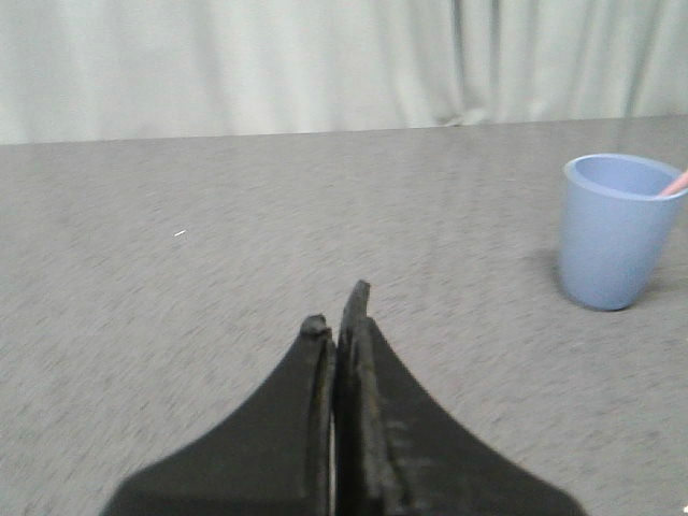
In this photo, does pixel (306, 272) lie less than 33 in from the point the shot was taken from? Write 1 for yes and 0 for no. 1
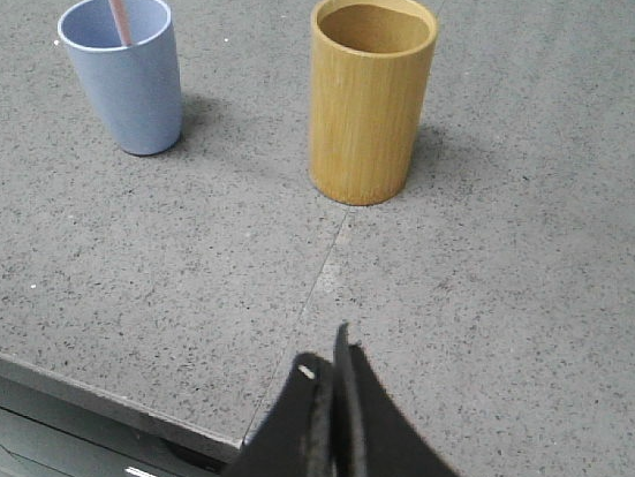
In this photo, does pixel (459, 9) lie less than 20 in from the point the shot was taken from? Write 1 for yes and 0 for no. 0
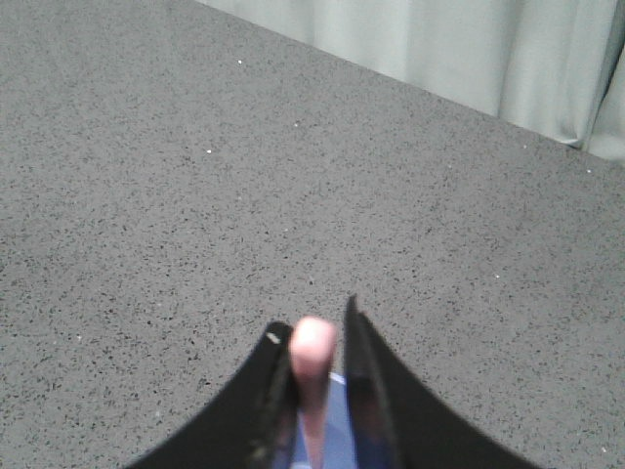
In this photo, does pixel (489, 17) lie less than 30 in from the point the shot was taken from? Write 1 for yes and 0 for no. 1
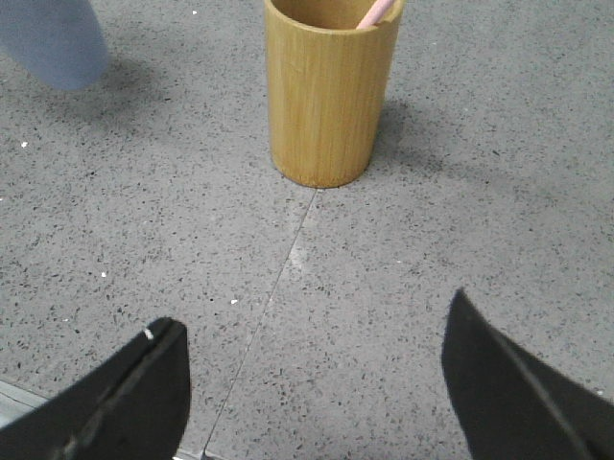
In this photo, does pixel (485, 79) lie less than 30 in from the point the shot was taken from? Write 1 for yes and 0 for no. 1
